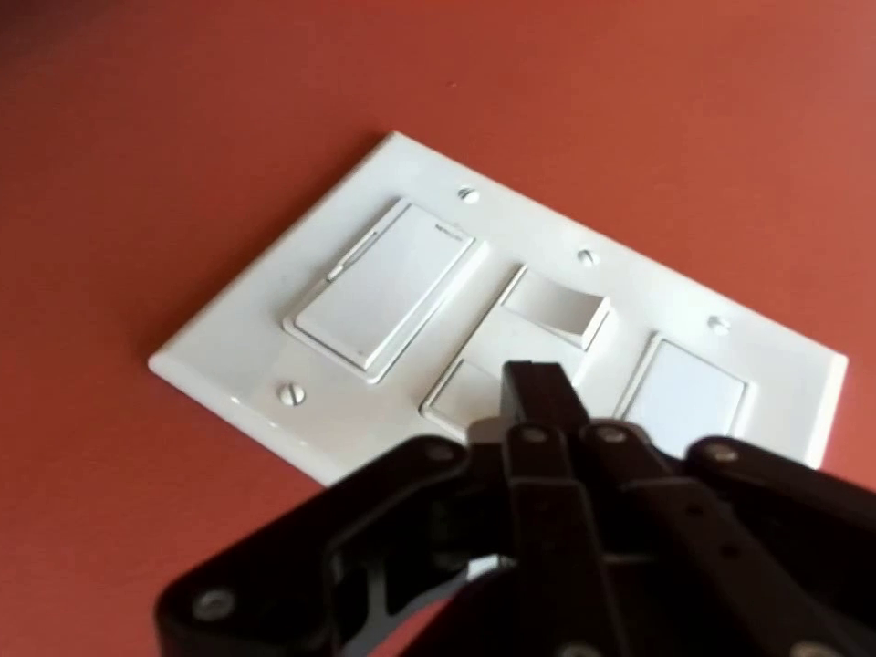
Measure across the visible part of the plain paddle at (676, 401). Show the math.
Actual span ~ 2.9 cm
Edge pixels: (637, 380), (730, 430)
Span in the image = sqrt((730 - 637)**2 + (430 - 380)**2) = 106 px
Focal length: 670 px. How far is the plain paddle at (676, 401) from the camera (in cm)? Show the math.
Depth = focal length * actual span / span in the image = 670 * 2.9 / 106 = 18.3 cm
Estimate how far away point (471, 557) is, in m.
0.127
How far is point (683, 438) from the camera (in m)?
0.186
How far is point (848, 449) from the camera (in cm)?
19.5
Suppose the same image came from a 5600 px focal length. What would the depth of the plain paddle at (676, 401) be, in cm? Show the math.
Depth = focal length * actual span / span in the image = 5600 * 2.9 / 106 = 153.2 cm
